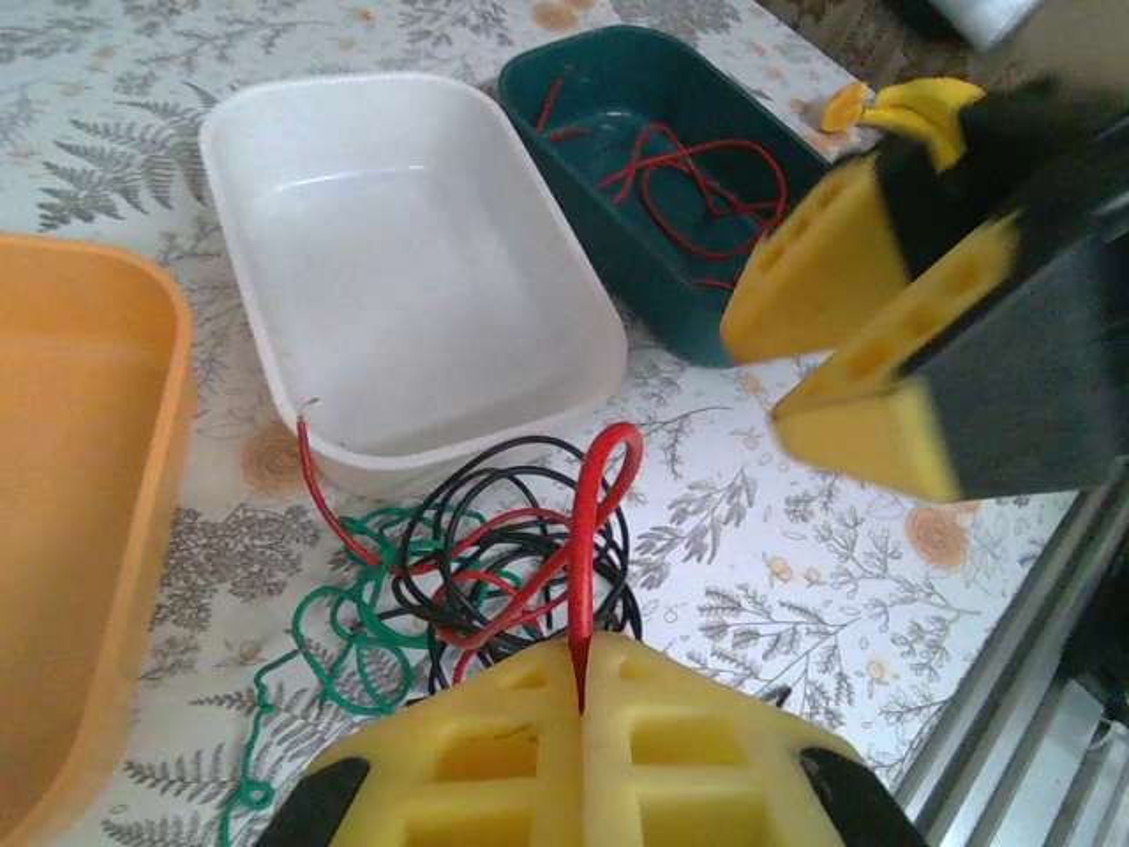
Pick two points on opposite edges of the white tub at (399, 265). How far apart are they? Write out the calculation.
True size: about 16.5 cm
Opposite edges: (249, 321), (555, 203)
Size in the image = sqrt((555 - 249)^2 + (321 - 203)^2) = 328 px
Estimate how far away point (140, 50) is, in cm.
44.8
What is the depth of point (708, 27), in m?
0.614
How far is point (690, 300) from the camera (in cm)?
36.5
